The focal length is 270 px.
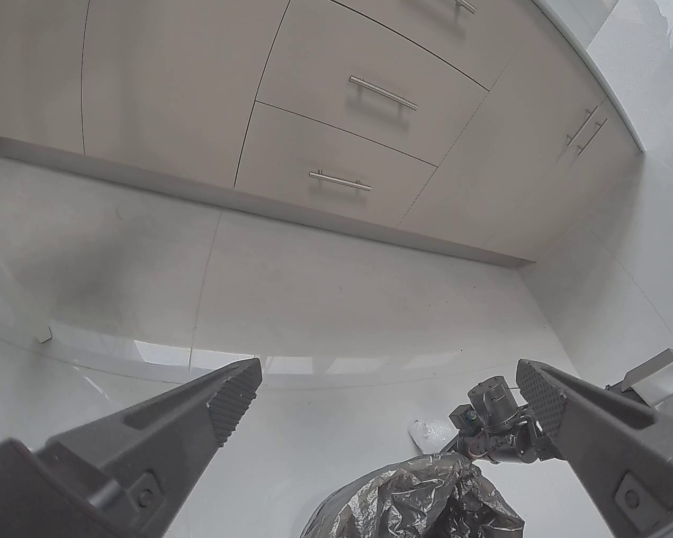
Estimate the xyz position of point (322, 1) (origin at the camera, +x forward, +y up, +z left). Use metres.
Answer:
(0.328, 0.438, 0.044)

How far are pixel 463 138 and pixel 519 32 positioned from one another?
27.8 centimetres

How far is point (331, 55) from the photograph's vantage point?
0.406 metres

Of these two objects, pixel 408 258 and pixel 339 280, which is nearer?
pixel 339 280

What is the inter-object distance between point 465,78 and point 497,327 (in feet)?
2.566

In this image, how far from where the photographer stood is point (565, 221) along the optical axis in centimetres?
85.2

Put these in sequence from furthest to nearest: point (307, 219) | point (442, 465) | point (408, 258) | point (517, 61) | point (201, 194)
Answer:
point (408, 258) > point (307, 219) > point (201, 194) > point (517, 61) > point (442, 465)

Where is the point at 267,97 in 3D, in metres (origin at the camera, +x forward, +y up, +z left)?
(0.460, 0.322, 0.144)

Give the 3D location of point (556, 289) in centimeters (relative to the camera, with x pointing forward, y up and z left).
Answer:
(95.1, -11.7, -94.1)

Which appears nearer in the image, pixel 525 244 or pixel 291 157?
pixel 291 157

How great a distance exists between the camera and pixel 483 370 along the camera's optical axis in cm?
69.2

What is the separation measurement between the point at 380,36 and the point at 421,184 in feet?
1.237

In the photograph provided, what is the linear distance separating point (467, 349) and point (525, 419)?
17.12 inches

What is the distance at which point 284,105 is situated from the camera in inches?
18.77

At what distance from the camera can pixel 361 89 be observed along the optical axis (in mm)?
461

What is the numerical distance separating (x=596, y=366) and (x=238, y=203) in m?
1.378

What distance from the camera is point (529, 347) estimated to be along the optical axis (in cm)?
82.4

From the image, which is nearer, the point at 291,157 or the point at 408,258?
the point at 291,157

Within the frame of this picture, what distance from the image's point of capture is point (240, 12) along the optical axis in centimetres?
33.2

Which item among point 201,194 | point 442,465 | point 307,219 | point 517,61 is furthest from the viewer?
point 307,219

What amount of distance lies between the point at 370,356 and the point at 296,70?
2.004 feet

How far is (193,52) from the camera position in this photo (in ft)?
1.228

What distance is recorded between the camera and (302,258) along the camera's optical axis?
0.729m
